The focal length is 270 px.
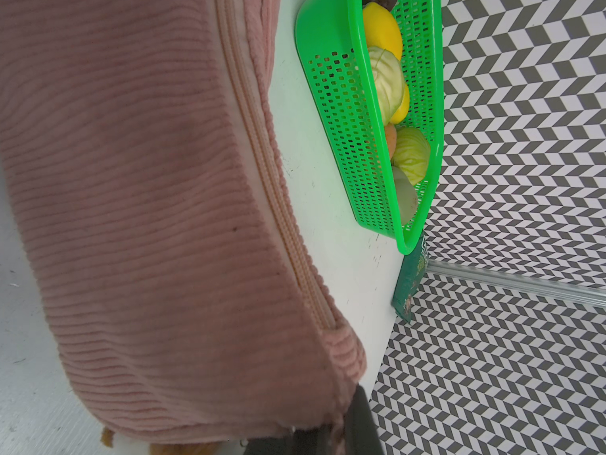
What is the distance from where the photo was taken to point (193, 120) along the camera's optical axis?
0.298 ft

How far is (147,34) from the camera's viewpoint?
9.5 centimetres

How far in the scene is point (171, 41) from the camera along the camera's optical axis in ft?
0.304

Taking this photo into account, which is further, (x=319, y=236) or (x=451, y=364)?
(x=451, y=364)

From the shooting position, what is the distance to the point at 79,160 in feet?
0.329

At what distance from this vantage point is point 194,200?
88mm

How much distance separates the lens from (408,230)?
0.477 meters

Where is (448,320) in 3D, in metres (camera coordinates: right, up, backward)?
(0.446, -0.266, -0.805)

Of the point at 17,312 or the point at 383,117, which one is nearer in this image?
the point at 17,312

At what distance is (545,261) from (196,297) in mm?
965

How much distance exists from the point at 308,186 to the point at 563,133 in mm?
487

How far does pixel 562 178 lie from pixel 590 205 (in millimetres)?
90

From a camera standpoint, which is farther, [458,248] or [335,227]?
[458,248]

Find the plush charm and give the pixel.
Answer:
(178, 452)

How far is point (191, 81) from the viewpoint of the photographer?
0.300 ft

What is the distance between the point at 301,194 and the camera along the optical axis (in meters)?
0.351

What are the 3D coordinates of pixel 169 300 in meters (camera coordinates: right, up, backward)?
(-0.043, -0.022, -0.087)

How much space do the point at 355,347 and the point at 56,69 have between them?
14.3 cm
